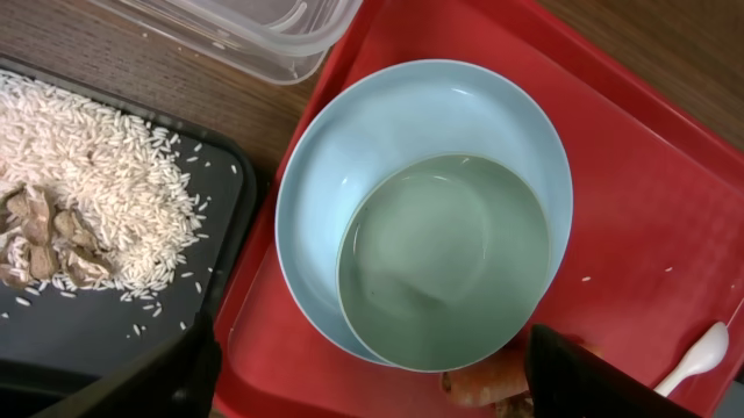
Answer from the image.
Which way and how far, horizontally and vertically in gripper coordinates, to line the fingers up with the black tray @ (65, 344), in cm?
17.1 centimetres to the left and 8.7 centimetres down

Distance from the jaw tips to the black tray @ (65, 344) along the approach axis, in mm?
83 millimetres

